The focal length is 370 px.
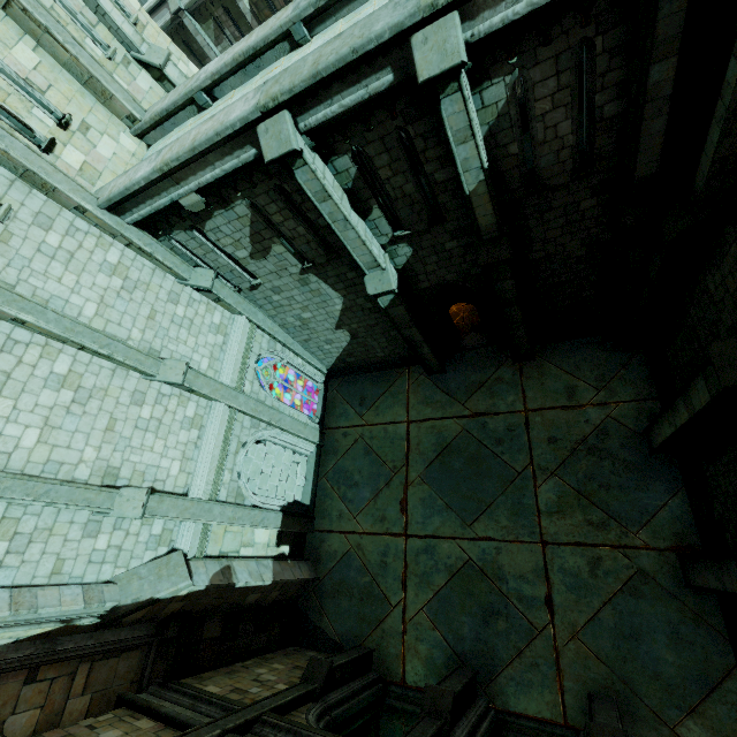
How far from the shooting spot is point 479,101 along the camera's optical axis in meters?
6.81

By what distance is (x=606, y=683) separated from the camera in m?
8.95

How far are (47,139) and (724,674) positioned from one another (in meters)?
19.9

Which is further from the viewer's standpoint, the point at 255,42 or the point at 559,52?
the point at 255,42

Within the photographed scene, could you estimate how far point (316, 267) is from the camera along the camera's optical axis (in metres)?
11.2

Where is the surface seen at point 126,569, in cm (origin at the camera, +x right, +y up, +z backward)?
(-571, -474, -869)

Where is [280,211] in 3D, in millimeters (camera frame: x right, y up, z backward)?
(-2247, 4009, -9398)

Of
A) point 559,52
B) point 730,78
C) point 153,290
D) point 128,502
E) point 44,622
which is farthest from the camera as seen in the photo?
point 153,290

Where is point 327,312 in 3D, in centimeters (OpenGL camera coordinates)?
(-146, 200, -1316)

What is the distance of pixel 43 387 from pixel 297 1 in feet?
33.7

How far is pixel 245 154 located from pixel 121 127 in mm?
5818

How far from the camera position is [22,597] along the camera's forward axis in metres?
6.82

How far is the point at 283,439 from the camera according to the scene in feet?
46.2

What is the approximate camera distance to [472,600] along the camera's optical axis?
10914mm

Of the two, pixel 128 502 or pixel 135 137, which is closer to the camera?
pixel 128 502

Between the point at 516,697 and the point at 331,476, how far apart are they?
28.4 ft

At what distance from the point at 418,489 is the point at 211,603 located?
7.06 metres

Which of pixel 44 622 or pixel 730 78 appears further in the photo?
pixel 44 622

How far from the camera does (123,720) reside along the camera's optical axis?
24.3ft

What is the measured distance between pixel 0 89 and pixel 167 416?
8246 millimetres

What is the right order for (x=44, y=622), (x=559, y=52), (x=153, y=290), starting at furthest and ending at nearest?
(x=153, y=290), (x=44, y=622), (x=559, y=52)

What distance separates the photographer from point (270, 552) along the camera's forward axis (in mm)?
12523

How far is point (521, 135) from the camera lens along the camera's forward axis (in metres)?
7.34
